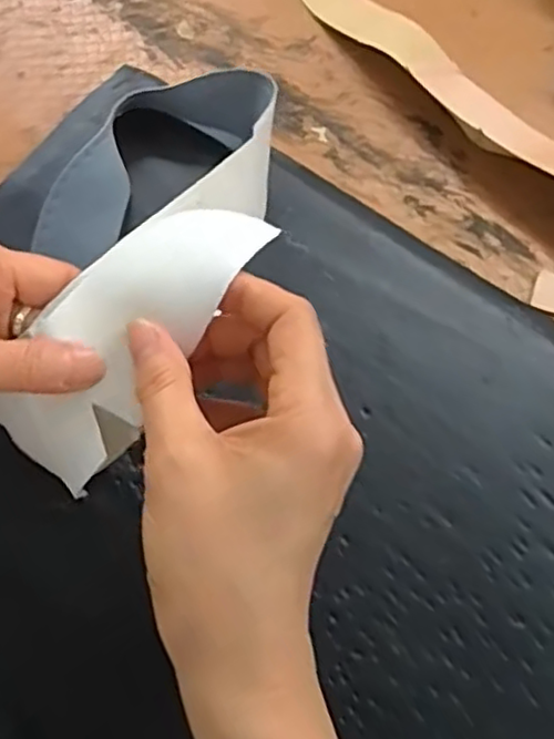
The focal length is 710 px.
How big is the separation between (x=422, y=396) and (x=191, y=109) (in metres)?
0.210

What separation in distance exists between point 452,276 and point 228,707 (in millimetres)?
269

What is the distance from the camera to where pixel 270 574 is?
0.234m

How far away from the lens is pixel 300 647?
246 mm

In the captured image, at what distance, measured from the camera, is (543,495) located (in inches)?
15.32

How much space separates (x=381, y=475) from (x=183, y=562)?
0.169 metres

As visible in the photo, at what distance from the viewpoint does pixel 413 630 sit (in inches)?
14.39

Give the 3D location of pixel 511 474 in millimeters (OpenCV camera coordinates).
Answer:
(117, 49, 391)

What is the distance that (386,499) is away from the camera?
1.248 feet

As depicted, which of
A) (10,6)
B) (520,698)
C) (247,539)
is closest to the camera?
(247,539)

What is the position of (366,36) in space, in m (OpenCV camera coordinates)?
(0.062, -0.234, 0.476)

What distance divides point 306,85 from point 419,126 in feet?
0.265

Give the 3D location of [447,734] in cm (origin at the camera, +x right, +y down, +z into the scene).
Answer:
(7.2, 15.6, 35.3)

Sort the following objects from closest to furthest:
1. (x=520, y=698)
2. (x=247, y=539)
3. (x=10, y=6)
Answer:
(x=247, y=539) → (x=520, y=698) → (x=10, y=6)

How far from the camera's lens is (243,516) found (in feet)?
0.759

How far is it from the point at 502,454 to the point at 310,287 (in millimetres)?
131

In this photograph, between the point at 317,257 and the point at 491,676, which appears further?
the point at 317,257

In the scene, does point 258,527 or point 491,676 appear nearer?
point 258,527

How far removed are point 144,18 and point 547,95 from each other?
0.938 feet

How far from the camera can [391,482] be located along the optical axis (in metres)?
0.383

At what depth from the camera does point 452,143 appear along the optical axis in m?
0.463

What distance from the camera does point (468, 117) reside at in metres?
0.445
